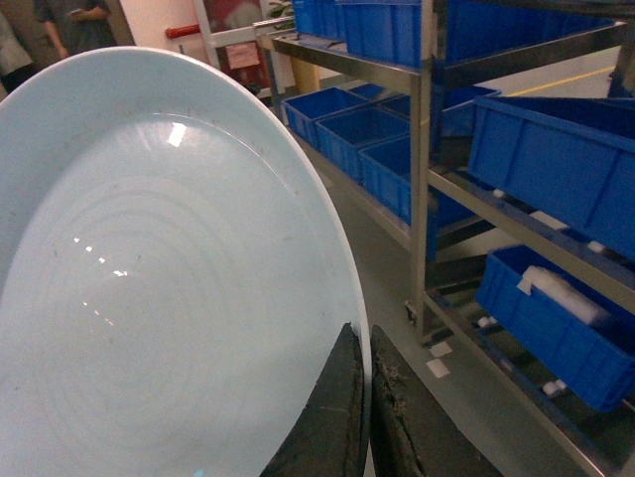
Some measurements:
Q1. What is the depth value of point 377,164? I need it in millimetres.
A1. Close to 1382 mm.

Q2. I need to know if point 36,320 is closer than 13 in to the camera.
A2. yes

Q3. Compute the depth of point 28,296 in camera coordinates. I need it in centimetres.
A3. Maybe 15 cm.

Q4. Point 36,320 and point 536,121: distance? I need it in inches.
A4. The distance is about 32 in.

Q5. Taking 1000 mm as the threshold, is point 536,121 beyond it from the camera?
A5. no

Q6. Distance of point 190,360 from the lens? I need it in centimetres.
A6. 12 cm, roughly.

